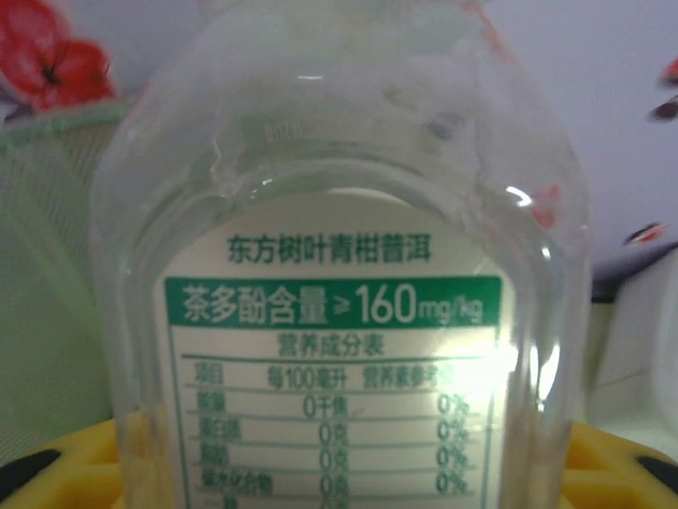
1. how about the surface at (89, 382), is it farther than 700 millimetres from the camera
No.
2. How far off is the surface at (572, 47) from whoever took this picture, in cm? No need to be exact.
Around 26 centimetres.
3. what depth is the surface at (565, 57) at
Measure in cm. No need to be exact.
Around 27 centimetres.
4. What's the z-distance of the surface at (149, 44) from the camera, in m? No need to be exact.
Around 0.24 metres.
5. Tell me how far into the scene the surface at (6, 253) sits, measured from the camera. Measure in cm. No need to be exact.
Around 20 centimetres.
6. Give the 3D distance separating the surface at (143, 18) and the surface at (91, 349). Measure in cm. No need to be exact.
Around 21 centimetres.
